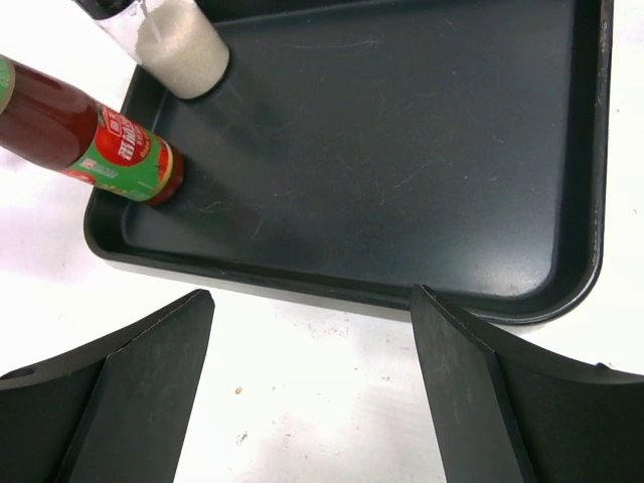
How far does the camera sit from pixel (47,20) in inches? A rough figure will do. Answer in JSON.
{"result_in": 18}
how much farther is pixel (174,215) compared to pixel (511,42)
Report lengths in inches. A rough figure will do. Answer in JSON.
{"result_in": 2}
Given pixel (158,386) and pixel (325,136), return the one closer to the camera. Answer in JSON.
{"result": "pixel (158,386)"}
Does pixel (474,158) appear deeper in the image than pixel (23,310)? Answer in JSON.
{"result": false}
